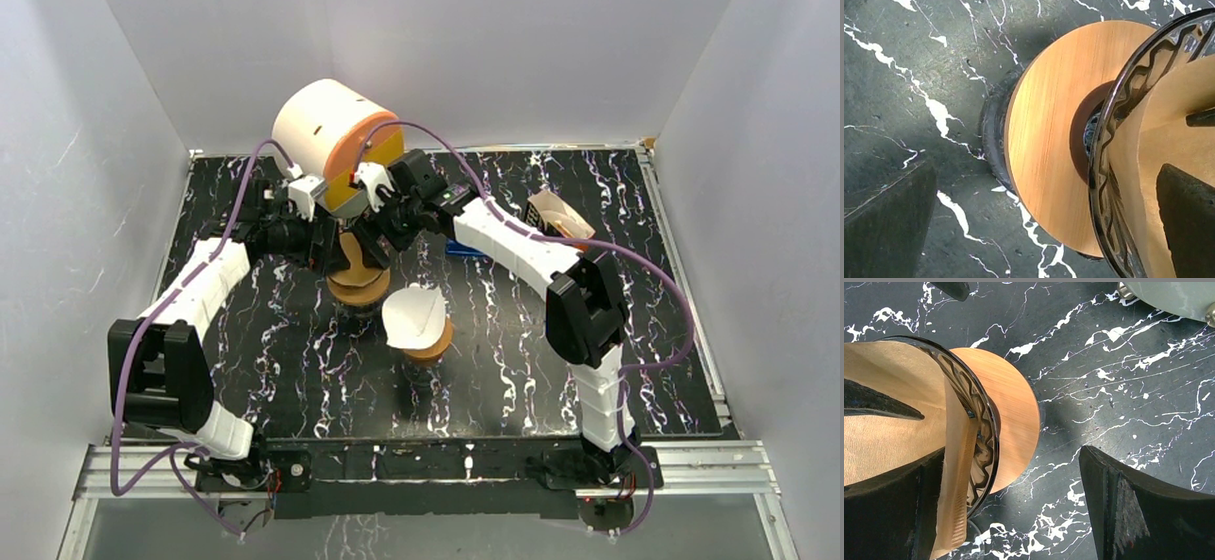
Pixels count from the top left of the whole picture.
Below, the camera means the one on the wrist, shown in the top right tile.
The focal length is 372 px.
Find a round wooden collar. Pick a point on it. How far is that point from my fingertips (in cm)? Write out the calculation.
Where the fingertips would meet: at (1045, 171), depth ≈ 14.9 cm
Round wooden collar: at (1048, 132), depth ≈ 17.5 cm
Forward = object depth - fingertip depth = 17.5 - 14.9 = 2.6 cm
Right of the fingertips ≈ 0.1 cm
Down from the fingertips ≈ -1.5 cm
Straight-line distance = sqrt(forward^2 + right^2 + down^2) = sqrt(2.6^2 + 0.1^2 + (-1.5)^2) = 3.0 cm
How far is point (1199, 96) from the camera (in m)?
0.140
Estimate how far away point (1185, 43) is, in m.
0.129
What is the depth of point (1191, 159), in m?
0.155
